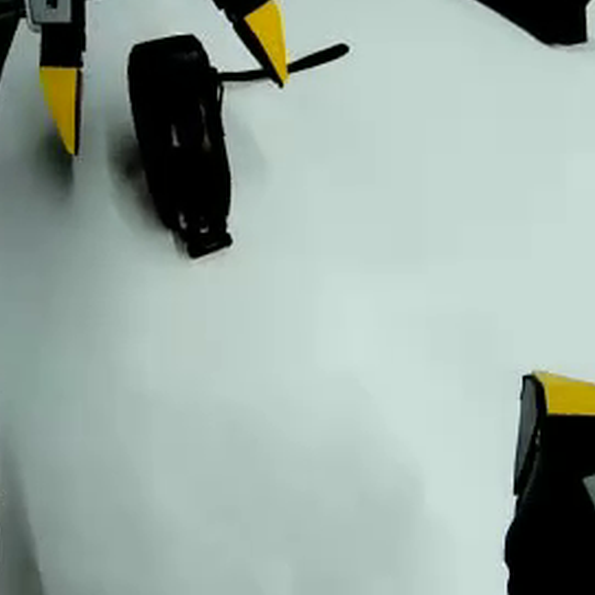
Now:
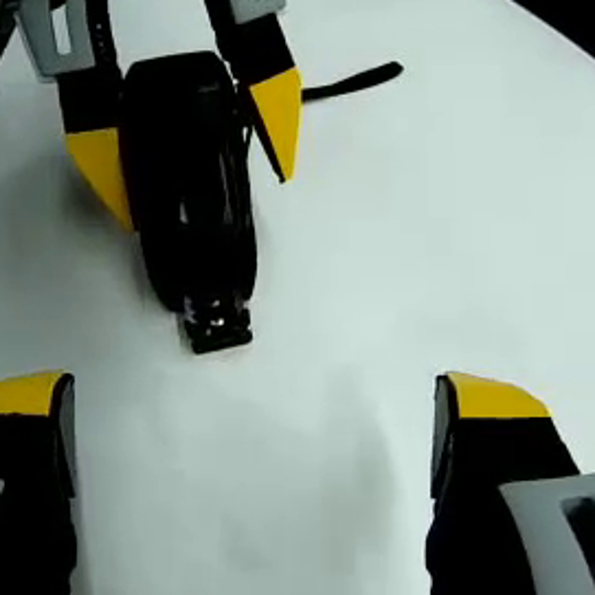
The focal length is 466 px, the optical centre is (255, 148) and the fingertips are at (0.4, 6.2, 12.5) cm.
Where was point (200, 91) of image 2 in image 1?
[183, 57]
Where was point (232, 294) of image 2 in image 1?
[217, 213]
